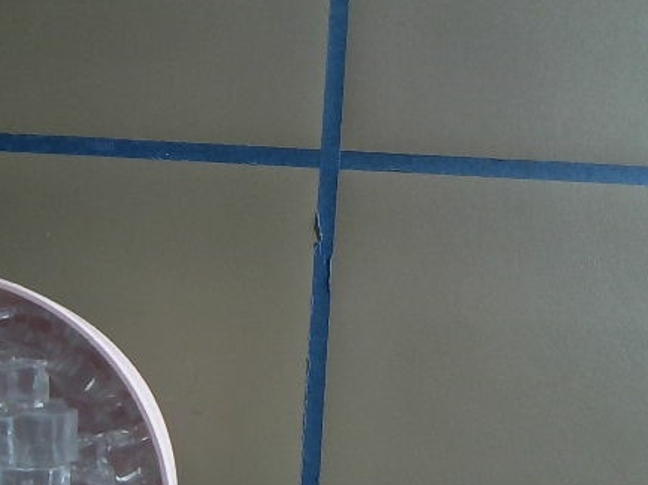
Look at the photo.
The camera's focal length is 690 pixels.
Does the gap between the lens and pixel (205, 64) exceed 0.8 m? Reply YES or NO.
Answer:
NO
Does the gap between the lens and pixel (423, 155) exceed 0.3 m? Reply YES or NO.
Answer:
YES
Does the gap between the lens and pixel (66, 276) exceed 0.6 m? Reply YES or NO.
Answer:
NO
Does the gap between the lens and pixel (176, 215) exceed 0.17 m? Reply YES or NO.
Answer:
YES
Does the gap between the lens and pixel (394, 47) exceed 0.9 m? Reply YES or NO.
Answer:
NO
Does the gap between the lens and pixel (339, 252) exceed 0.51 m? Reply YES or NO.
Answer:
NO
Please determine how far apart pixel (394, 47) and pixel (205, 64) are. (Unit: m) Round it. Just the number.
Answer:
0.10
